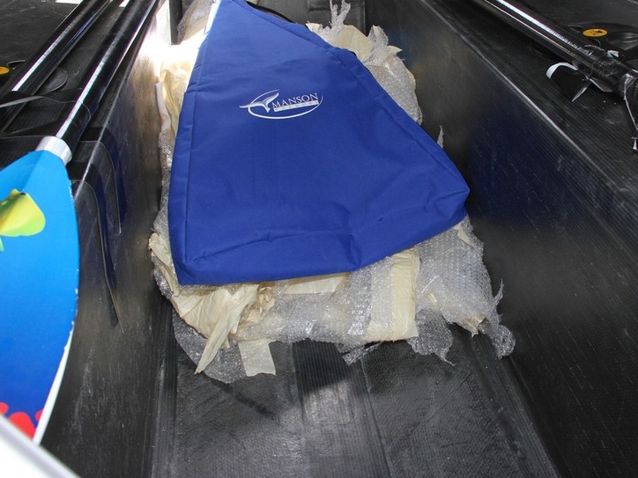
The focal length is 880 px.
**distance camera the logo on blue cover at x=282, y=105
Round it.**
about 1.5 m

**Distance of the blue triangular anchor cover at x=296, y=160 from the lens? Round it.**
about 1.4 m

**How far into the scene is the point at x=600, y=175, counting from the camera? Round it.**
about 1.1 m

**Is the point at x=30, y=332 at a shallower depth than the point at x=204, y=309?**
yes

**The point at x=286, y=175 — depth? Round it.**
about 1.4 m

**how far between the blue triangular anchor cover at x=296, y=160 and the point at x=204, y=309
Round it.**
about 0.3 m

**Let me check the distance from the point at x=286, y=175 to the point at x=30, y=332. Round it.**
about 0.6 m

